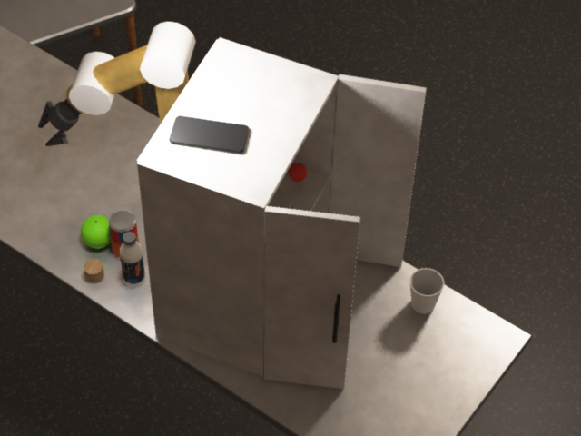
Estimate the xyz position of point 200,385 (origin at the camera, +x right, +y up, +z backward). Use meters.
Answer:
(-0.265, -0.492, -4.068)

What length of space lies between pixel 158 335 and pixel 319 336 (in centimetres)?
44.2

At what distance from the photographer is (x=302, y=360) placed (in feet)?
10.193

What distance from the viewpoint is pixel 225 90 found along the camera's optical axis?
2.895 meters

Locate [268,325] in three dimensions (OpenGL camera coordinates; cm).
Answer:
(-4.8, -23.4, -301.5)

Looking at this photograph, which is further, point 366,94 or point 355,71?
point 355,71

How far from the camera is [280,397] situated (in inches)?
124.72

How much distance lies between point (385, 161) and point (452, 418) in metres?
0.603

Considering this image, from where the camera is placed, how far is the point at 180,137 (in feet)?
9.190

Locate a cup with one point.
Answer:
(426, 289)

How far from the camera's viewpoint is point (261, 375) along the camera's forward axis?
319.9cm

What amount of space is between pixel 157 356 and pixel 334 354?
3.839 feet

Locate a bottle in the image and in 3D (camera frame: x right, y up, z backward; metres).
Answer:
(132, 261), at (-0.373, -0.102, -3.262)

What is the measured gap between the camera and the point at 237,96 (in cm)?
288.4

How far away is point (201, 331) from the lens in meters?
3.161

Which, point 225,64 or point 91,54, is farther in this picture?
point 91,54

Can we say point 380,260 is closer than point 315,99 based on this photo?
No

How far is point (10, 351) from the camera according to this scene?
13.547 feet

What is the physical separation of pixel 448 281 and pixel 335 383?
4.018ft
